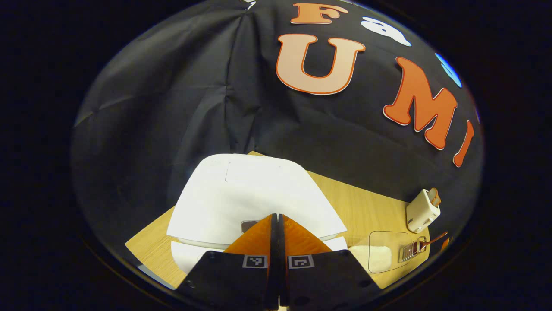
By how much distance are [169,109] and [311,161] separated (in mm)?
667

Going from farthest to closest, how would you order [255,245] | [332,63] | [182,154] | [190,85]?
[182,154] → [190,85] → [332,63] → [255,245]

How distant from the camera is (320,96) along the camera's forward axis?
16.18 inches

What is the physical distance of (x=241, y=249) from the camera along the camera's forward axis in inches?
2.99

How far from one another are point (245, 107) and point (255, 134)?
0.531 ft

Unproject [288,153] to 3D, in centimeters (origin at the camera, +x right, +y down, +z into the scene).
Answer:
(5.8, -2.5, 63.2)

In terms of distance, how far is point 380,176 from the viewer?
47.8 cm

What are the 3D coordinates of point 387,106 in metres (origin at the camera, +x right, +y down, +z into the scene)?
(0.368, -0.198, 0.312)

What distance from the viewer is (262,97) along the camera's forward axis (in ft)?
1.873

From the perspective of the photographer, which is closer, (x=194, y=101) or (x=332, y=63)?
(x=332, y=63)

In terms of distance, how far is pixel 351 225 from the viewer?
15.33 inches

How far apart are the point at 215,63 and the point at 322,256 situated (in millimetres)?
756

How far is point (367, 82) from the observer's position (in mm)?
308

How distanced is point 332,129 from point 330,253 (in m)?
0.480

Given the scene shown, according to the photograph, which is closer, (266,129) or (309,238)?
(309,238)

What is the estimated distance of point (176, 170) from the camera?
534 millimetres

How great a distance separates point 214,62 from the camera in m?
0.442

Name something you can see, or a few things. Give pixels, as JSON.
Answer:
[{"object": "rice cooker", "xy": [250, 194]}]
